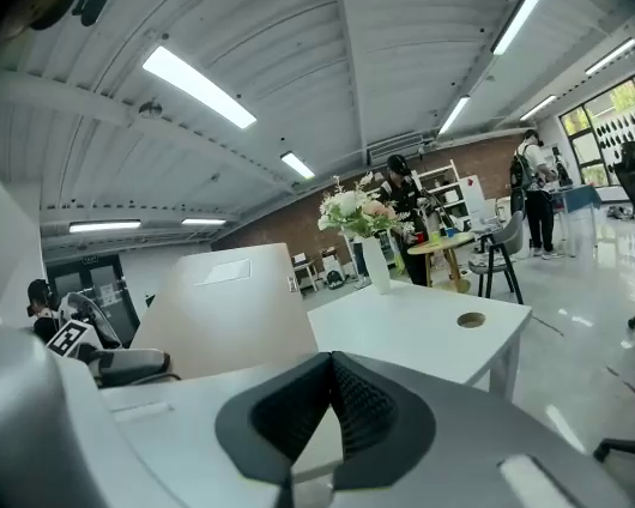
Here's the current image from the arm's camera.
lens-to-spot at x=489, y=183 distance ... 335 centimeters.
d(the table located at x=430, y=314, the spot at x=469, y=129) ... 580 centimeters.
depth at the table located at x=430, y=314 ... 37 centimeters.
extra depth of the spot at x=469, y=129 over the binder located at x=233, y=306 ... 308 centimeters.
the binder located at x=233, y=306 to the spot at x=337, y=200 dist ... 48 centimeters.
the spot at x=487, y=292 camera distance ... 105 centimeters.
depth offset the spot at x=203, y=193 relative to the spot at x=400, y=303 ... 294 centimeters.
the spot at x=337, y=200 depth value ... 60 centimeters.
